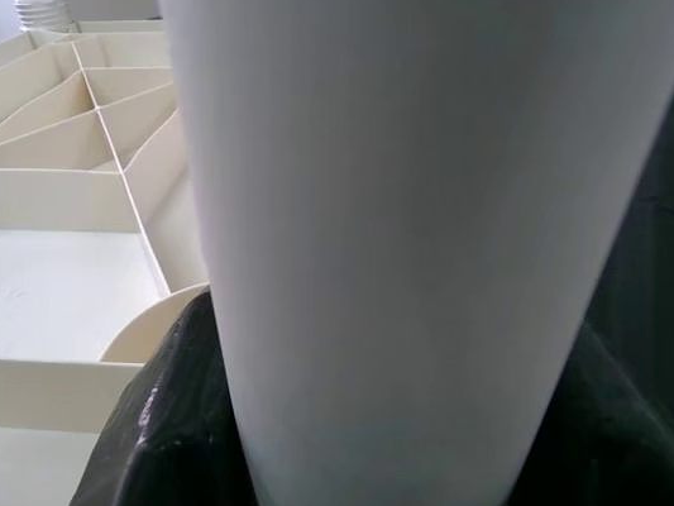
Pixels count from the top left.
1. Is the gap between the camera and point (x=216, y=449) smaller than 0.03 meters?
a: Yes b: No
b
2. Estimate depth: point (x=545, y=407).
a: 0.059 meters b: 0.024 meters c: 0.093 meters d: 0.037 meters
a
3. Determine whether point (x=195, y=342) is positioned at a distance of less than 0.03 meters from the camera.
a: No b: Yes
a
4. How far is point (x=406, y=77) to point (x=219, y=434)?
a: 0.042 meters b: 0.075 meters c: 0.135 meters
a
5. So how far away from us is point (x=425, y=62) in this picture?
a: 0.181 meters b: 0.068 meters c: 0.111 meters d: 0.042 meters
d
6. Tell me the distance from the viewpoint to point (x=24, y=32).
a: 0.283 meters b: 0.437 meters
b
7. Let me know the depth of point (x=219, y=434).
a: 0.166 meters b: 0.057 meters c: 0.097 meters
b
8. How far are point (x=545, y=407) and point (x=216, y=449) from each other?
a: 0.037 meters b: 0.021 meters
a
